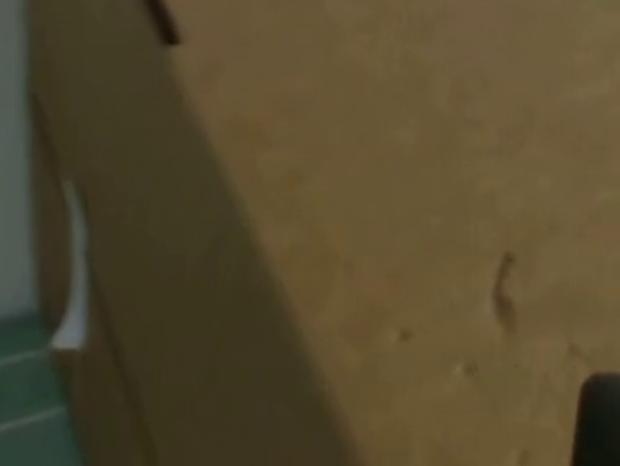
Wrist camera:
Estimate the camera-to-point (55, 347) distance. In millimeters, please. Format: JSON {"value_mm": 596}
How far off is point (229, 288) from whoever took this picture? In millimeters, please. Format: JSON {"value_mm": 297}
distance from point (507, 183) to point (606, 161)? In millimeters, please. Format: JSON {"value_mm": 26}
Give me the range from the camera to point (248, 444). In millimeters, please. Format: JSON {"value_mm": 304}
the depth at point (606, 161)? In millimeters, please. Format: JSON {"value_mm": 297}
